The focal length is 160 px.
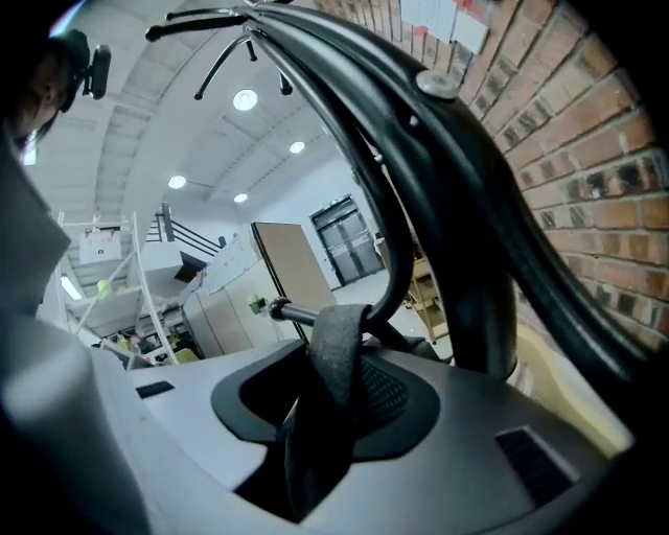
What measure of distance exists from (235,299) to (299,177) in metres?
4.935

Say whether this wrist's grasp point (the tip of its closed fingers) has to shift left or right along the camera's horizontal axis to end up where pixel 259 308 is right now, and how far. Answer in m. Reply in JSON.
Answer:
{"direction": "left", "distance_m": 0.745}

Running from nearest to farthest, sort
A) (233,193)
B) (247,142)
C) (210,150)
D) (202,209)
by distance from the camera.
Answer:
(210,150) < (247,142) < (202,209) < (233,193)

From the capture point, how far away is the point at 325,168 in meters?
4.847

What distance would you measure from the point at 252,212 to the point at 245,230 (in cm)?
519.1

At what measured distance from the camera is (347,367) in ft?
0.274

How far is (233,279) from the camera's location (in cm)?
163.5

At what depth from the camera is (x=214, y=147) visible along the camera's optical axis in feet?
10.420

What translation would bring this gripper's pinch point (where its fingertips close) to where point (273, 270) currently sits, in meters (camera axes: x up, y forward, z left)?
(0.013, 1.361, 0.571)

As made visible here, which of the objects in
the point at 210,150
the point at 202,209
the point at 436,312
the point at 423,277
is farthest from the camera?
the point at 202,209

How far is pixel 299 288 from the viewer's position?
5.450 feet

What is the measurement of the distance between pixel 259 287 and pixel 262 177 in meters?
5.471

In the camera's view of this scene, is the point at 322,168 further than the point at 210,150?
Yes

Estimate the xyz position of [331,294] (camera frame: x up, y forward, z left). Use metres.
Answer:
(-0.389, 2.150, 0.019)

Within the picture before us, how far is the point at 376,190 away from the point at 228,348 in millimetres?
2683

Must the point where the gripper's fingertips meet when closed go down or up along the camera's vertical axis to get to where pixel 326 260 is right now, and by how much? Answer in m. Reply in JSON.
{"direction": "up", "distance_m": 0.232}

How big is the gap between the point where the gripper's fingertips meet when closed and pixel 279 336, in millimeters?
1665

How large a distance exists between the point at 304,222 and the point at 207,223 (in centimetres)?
324.0

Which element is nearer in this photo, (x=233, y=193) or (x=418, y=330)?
(x=418, y=330)

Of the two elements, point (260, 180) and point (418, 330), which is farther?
point (260, 180)

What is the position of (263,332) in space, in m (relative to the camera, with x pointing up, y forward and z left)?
(-0.741, 1.588, 0.766)

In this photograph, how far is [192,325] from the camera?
2.190 meters

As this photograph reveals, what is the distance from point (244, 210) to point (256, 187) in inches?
43.41

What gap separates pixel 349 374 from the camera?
0.081 m

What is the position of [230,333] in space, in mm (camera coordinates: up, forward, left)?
(-916, 1811, 1384)

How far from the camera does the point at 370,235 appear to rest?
193.70 inches

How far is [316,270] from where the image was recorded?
2.075 metres
